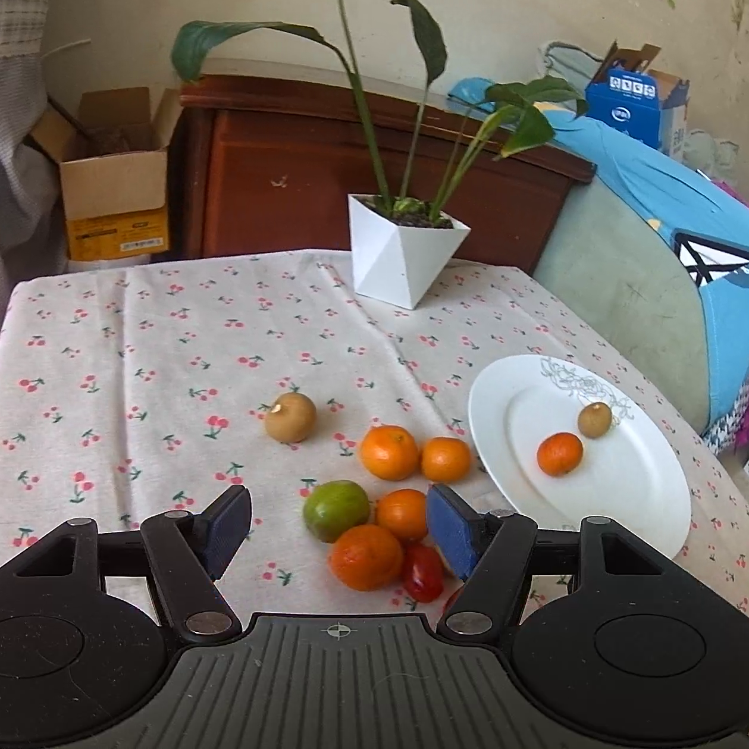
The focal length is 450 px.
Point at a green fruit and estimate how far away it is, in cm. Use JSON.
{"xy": [337, 509], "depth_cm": 20.1}
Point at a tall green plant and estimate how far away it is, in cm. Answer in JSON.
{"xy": [410, 209], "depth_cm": 36.6}
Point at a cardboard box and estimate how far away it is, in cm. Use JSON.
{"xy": [116, 177], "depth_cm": 40.7}
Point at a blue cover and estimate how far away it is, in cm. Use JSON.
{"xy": [696, 261], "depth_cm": 35.8}
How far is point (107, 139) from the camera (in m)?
0.53
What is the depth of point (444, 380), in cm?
33.4
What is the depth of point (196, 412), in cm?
25.8
